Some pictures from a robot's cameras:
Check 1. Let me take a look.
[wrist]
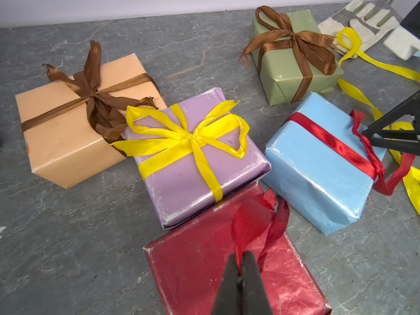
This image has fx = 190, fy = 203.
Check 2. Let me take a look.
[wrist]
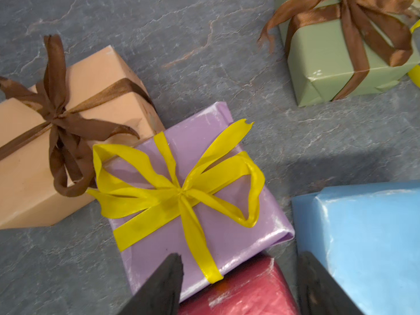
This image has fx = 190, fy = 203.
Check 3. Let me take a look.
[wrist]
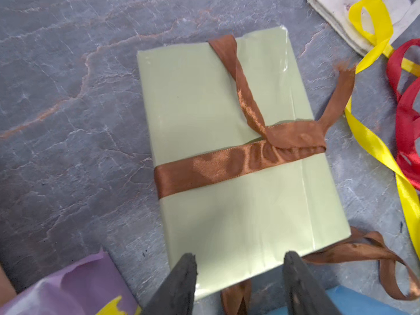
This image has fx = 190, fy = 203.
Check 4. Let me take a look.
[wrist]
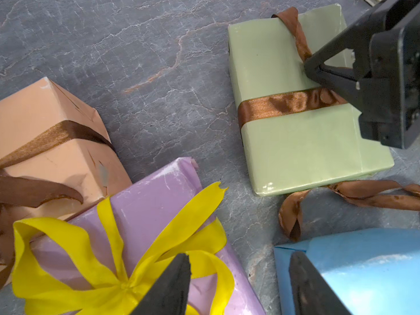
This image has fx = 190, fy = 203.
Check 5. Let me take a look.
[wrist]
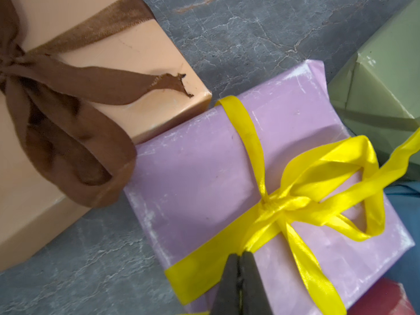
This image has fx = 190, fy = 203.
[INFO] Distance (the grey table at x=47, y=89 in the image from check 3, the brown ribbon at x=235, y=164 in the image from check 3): 0.203 m
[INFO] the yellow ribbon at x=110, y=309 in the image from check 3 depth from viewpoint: 0.119 m
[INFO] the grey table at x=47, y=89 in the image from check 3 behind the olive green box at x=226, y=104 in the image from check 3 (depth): 0.063 m
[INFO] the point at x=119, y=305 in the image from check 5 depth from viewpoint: 0.165 m
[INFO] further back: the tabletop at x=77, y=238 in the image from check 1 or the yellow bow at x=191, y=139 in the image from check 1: The tabletop
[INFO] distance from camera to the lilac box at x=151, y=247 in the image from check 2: 0.170 m
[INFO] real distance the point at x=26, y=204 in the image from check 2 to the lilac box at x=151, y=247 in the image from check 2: 0.139 m
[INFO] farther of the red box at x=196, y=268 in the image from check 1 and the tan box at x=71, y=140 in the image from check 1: The tan box
